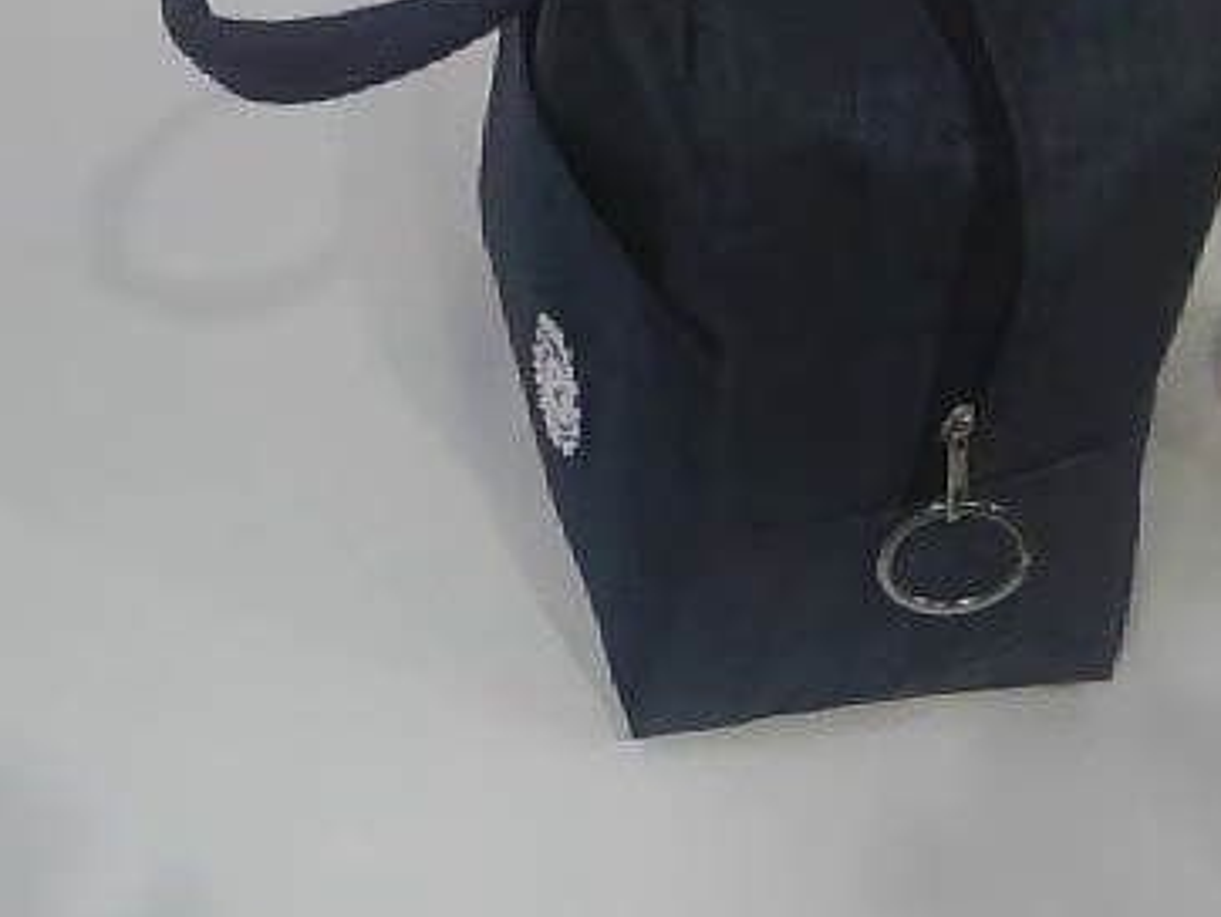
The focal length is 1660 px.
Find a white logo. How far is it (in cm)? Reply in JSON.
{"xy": [554, 379], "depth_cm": 41.9}
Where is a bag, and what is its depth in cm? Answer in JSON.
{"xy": [834, 234], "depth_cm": 32.2}
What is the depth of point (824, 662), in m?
0.41
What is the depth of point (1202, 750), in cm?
40.8
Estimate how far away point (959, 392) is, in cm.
35.0
